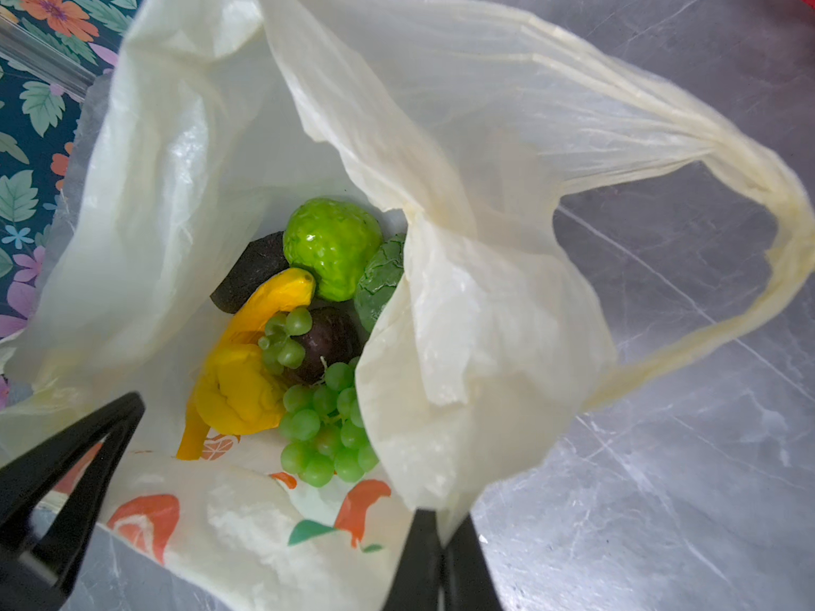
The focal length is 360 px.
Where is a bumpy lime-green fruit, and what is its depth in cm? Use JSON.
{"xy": [333, 233], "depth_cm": 25.0}
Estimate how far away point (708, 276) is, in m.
0.215
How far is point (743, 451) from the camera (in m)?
0.194
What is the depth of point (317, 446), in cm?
23.5
